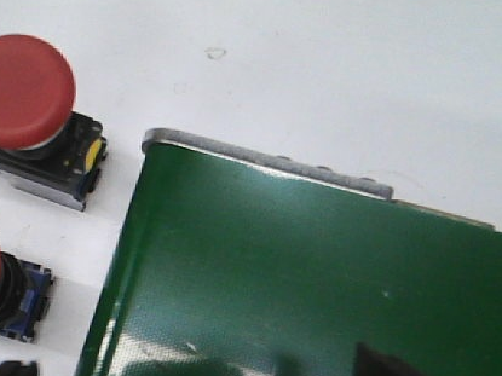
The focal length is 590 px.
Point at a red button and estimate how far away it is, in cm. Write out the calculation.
Pixel: (13, 87)
Edge pixels: (13, 35), (13, 148)
Apparent size = 148 - 35 = 113 px
Actual size ≈ 3.6 cm
Depth = focal length × actual size / apparent size = 590 × 3.6 / 113 = 18.8 cm
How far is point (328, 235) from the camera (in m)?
0.181
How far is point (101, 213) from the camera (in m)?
0.254
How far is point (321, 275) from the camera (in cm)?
17.9
